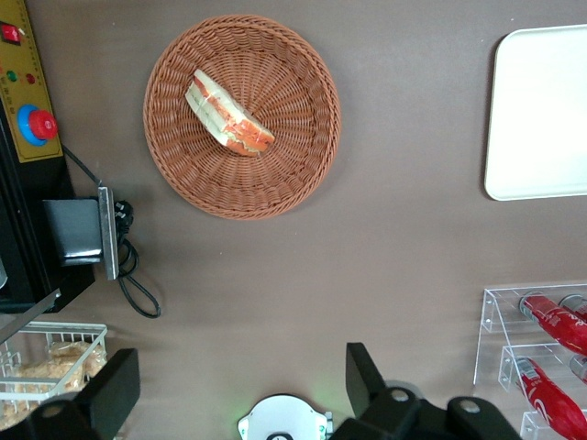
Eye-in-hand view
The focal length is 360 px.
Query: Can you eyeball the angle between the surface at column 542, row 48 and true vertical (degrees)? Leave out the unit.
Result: 90
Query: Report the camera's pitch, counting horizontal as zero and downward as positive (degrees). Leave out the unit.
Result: 74
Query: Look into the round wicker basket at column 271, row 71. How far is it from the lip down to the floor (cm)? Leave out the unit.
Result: 5
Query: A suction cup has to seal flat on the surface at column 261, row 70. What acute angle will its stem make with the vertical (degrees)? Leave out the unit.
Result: 8
